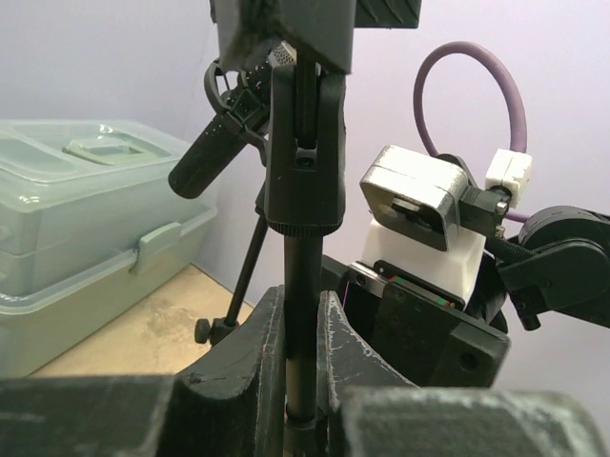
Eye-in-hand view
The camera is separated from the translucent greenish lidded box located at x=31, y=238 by 0.370 m.
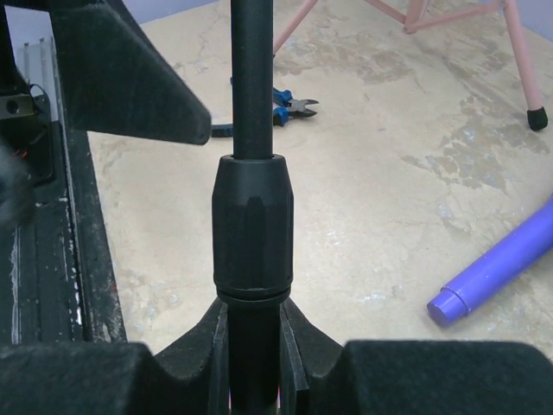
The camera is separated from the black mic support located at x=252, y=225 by 0.102 m.
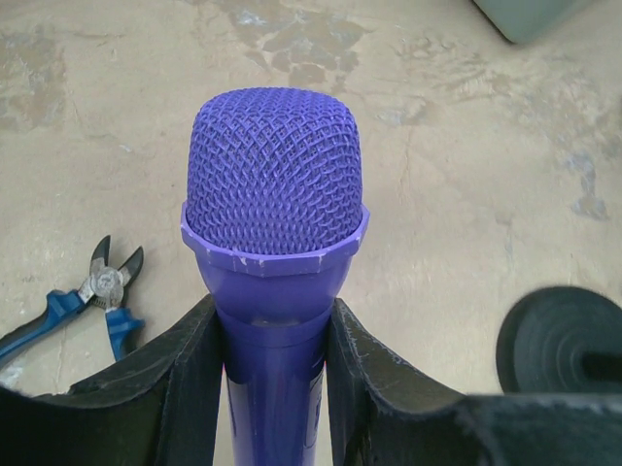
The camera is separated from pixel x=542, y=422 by 0.032 m.
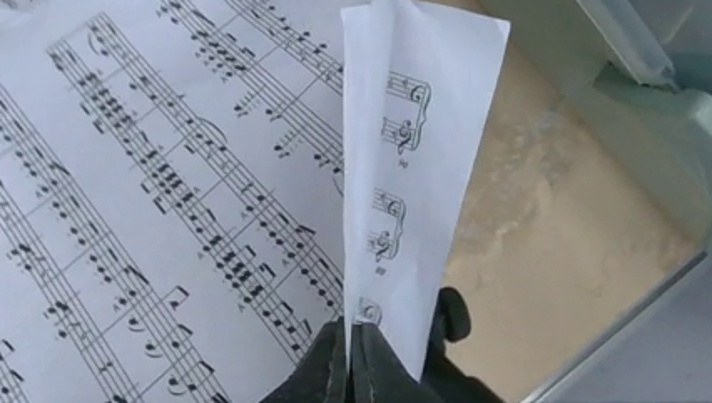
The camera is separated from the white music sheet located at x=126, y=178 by 0.230 m.
